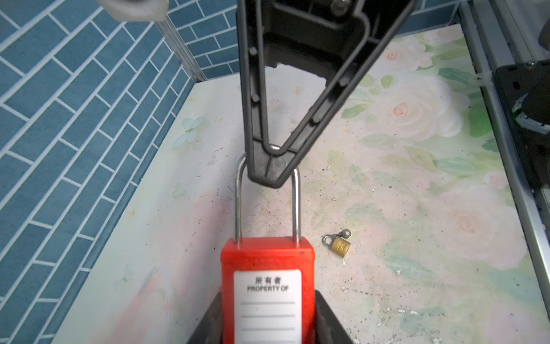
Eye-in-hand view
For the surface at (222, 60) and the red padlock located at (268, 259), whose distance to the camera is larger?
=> the surface at (222, 60)
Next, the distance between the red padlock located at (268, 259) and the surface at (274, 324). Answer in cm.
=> ~2.4 cm
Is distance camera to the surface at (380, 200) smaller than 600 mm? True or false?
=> true
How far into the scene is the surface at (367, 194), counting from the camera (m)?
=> ~0.296 m
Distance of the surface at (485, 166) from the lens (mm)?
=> ~259 mm
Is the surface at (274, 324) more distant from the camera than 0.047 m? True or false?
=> true
